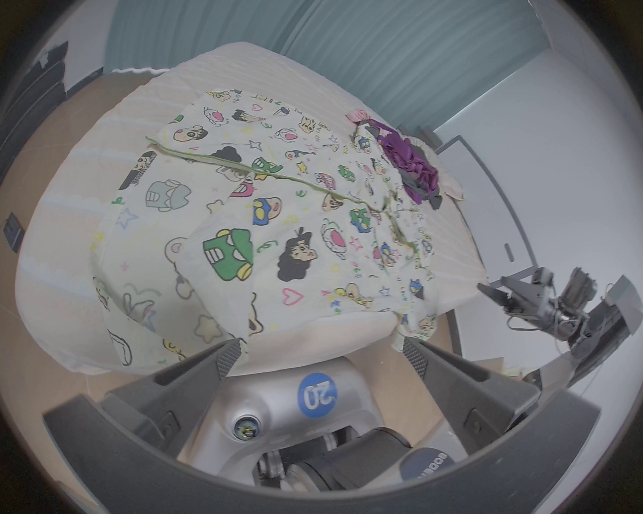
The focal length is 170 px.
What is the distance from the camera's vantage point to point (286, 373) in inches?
11.90

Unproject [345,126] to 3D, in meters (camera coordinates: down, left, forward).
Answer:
(-0.438, -0.081, 0.497)

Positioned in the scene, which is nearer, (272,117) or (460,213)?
(272,117)

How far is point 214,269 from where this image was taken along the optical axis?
0.14 metres

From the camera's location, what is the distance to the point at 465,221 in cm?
126.0

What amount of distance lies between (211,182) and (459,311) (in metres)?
1.80

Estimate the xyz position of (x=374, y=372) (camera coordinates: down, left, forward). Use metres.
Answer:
(0.544, -0.251, 0.708)

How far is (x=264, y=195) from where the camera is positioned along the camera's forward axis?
0.20 meters

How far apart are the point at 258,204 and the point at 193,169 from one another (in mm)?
92

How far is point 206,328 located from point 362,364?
2.502 feet

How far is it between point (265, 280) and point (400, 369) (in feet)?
3.29

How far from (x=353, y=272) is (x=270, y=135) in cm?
26.7

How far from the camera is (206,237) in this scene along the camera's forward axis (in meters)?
0.14

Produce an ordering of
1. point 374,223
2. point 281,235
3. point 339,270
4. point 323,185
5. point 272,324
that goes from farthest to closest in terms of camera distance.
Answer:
point 374,223, point 323,185, point 339,270, point 281,235, point 272,324

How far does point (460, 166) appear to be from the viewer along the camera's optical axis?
1.28 metres

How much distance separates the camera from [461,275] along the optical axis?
0.61 metres

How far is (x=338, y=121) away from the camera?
486 mm

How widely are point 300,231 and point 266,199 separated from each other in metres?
0.06

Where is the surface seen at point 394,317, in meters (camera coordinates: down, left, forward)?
(0.100, -0.122, 0.267)

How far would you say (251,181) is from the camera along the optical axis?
192mm

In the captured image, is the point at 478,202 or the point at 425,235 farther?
the point at 478,202

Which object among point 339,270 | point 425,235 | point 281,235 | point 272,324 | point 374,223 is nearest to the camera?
point 272,324

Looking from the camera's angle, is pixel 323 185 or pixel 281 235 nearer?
pixel 281 235
